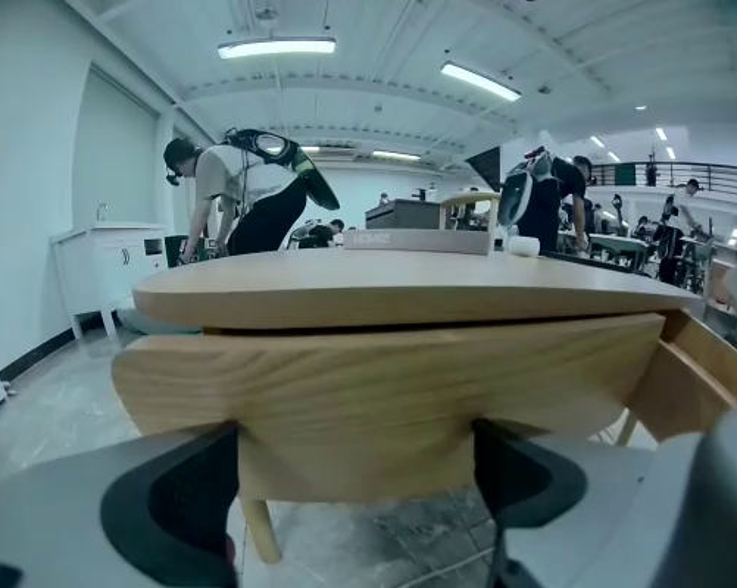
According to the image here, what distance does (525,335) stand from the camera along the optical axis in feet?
0.25

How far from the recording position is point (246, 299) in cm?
7.5

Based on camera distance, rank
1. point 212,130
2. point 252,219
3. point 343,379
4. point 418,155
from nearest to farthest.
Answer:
point 343,379
point 252,219
point 212,130
point 418,155

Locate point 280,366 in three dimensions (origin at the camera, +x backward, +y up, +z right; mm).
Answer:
(-68, -24, -29)

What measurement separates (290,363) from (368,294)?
0.04 metres

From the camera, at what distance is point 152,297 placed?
0.08 meters

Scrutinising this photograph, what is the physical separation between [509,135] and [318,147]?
12.998ft

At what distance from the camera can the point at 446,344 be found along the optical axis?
7.2 centimetres

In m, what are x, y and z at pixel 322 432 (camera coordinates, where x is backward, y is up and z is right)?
(-0.076, -0.054, -0.018)

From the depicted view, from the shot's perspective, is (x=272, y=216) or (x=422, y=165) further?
(x=422, y=165)

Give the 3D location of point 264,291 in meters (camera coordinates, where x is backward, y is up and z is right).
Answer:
(-0.075, 0.001, -0.037)

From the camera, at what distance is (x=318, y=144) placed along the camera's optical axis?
4.56 meters

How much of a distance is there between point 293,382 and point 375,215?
1.92m

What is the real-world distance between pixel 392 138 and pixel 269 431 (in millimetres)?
5584

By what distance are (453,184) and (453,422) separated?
6.71 meters

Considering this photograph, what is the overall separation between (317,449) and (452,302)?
0.08m

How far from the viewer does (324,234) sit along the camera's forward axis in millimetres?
3089

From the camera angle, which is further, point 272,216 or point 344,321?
point 272,216

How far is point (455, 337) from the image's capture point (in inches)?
2.92

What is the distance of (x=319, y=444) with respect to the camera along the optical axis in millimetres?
77

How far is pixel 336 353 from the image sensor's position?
69 millimetres

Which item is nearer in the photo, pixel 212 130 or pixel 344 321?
pixel 344 321

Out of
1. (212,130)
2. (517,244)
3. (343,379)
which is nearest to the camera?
(343,379)
